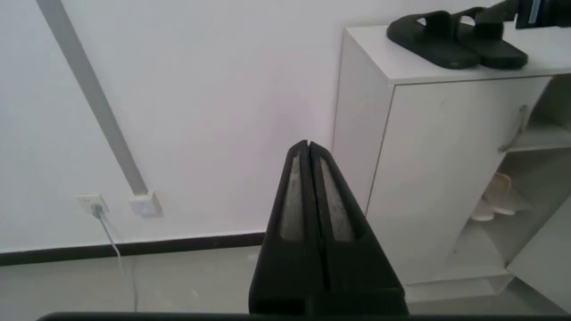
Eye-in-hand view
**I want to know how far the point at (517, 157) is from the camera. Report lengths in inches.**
I'd estimate 24.8 in.

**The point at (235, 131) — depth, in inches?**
24.2 in from the camera.

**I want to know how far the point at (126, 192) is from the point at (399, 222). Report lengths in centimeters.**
Straight line: 60.3 cm.

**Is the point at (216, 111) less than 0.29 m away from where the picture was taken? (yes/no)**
No.

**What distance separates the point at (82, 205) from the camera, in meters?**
About 0.700 m from the camera.

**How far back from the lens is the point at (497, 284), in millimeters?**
It's roughly 755 mm from the lens.

